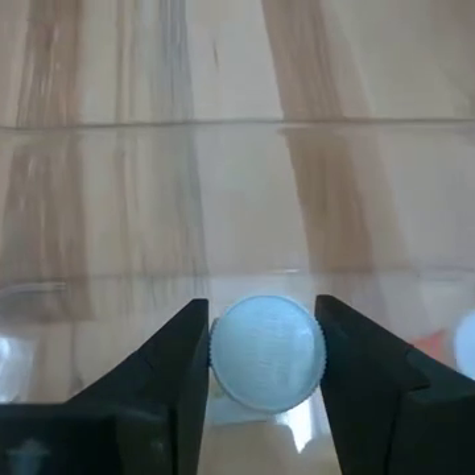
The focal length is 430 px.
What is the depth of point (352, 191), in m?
0.20
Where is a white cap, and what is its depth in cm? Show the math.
Position in the image: (265, 343)
Edge pixels: (267, 296), (267, 412)
Size in pixels = 412 - 296 = 116 px
Physical size ~ 2.4 cm
Distance = focal length * physical size / size in pixels = 430 * 2.4 / 116 = 8.9 cm
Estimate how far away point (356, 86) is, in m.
0.23
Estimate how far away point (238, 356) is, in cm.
9.2
